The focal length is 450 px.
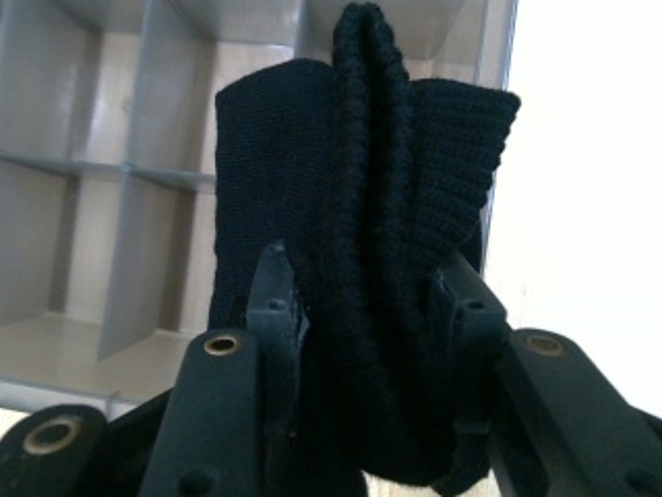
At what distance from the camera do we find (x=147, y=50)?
17.0 cm

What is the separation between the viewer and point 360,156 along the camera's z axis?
92mm

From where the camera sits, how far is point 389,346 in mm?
86

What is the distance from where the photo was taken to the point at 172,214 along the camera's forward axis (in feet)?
0.694

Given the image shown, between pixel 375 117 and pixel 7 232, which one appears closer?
pixel 375 117

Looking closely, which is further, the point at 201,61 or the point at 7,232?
the point at 201,61

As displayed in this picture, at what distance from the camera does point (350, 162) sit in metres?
0.092

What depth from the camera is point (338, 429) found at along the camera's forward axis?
0.282ft

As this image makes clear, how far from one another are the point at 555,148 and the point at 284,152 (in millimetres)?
152

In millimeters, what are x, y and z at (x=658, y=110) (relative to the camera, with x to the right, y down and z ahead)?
(144, -61, 204)

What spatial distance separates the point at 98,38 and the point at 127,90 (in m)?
0.030

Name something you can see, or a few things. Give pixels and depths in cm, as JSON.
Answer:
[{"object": "bundled black knitted sock", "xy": [367, 195], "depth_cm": 9.3}]

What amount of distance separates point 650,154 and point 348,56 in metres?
0.174

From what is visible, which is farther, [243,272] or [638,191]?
[638,191]

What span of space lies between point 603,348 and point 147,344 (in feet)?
0.658

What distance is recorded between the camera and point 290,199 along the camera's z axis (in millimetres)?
101

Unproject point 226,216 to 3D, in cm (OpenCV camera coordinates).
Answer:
(-2.7, -0.8, 11.4)

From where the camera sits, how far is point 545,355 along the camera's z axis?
70 mm
